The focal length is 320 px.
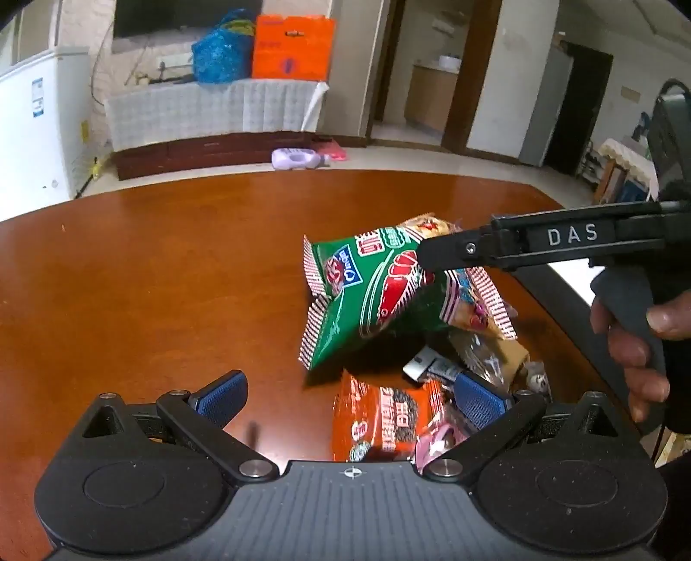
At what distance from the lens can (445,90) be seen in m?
2.801

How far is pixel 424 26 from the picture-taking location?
108.68 inches

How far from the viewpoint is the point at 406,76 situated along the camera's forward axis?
318.2 cm

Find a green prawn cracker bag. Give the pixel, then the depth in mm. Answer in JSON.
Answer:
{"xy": [372, 292], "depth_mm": 192}

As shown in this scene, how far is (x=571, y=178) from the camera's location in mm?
3637

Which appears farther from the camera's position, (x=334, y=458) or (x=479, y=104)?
(x=479, y=104)

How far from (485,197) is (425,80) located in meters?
3.368

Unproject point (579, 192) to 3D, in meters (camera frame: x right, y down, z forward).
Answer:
(2.802, -1.186, 3.086)

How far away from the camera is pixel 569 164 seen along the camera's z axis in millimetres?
3898

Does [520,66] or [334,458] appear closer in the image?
[334,458]

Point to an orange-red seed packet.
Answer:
(384, 423)

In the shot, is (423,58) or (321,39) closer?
(321,39)

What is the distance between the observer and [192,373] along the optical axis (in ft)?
0.656

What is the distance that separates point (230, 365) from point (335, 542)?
0.187m

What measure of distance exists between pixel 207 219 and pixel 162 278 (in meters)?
0.112

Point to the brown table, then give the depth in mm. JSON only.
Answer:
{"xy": [151, 268], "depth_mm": 269}

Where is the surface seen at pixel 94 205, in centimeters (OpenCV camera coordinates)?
(-36.9, -12.2, 34.6)

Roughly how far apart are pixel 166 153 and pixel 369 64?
1.464 metres

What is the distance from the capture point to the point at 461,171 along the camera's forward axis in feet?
7.476

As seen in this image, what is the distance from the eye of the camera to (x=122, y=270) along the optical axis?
260 millimetres
